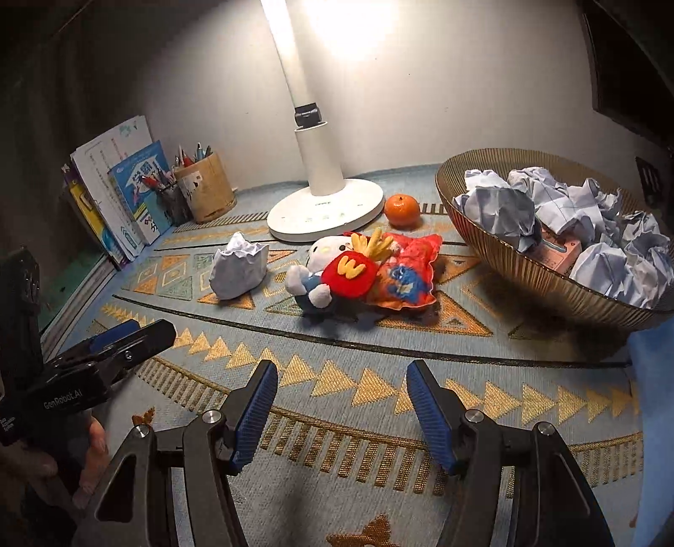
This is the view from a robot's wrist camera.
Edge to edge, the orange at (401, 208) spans 39 mm.
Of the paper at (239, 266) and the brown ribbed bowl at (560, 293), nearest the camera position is the brown ribbed bowl.
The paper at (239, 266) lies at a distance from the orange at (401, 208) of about 173 mm.
